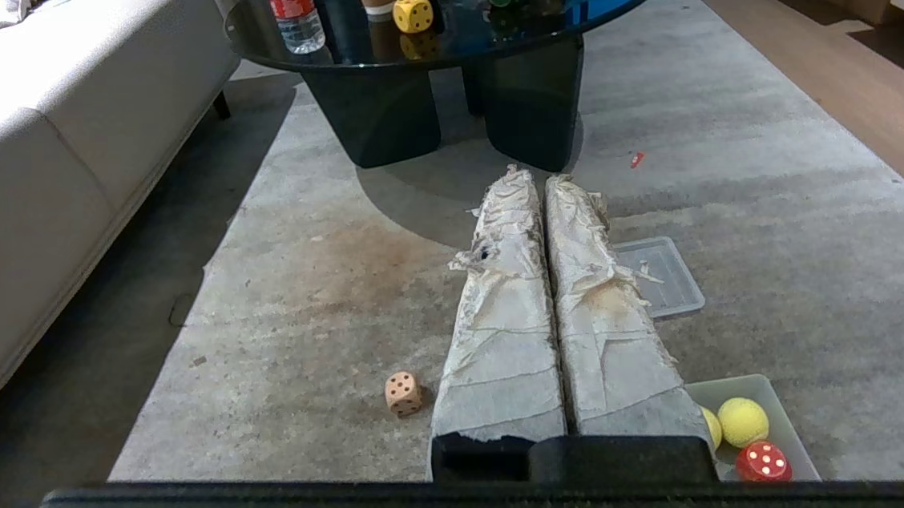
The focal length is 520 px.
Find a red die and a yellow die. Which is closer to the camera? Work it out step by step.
Red die: pixel (761, 462), depth ≈ 65.3 cm
Yellow die: pixel (413, 8), depth ≈ 85.0 cm
Comparison: 65.3 < 85.0
Closer: red die
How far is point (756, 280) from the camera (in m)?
0.936
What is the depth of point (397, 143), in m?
1.333
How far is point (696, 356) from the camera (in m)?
0.834
